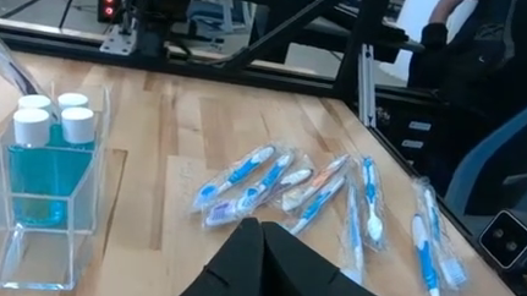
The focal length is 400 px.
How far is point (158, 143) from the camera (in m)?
0.46
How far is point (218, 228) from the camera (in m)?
0.34
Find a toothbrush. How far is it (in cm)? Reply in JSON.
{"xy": [333, 187], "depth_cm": 43.6}
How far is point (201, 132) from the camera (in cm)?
50.9
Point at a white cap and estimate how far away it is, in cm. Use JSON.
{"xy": [31, 119], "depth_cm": 24.0}
